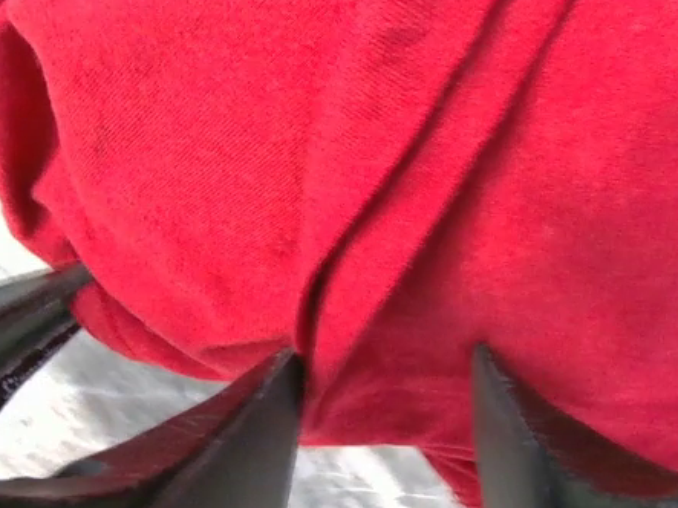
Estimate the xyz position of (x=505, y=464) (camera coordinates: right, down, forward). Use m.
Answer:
(0.023, 0.029, 0.079)

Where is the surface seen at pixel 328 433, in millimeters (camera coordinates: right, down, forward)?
(-3, 49, 164)

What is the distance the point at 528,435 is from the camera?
0.283ft

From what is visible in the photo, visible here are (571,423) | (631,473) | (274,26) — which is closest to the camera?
(631,473)

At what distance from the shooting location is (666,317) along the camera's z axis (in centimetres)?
12.5

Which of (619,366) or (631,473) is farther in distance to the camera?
(619,366)

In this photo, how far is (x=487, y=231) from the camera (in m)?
0.122

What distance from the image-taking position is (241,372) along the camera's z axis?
0.163 meters

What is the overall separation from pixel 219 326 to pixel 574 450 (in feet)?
0.311

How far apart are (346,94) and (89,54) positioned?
0.191 ft

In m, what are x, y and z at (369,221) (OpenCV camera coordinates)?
(0.006, -0.006, 0.118)

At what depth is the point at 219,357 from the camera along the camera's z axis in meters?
0.160

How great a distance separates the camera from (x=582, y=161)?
4.30 inches

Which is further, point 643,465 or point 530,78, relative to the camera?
point 530,78

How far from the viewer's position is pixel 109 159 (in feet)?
0.461

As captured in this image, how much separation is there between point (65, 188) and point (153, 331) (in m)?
0.044

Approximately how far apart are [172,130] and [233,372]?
0.066 metres

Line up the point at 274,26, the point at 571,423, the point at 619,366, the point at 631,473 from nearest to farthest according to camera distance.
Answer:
the point at 631,473
the point at 571,423
the point at 274,26
the point at 619,366

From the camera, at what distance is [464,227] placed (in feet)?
0.403

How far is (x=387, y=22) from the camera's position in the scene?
0.099 metres

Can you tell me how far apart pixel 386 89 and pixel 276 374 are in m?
0.060

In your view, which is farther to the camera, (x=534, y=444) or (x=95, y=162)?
(x=95, y=162)

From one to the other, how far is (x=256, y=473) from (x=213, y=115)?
0.070 meters
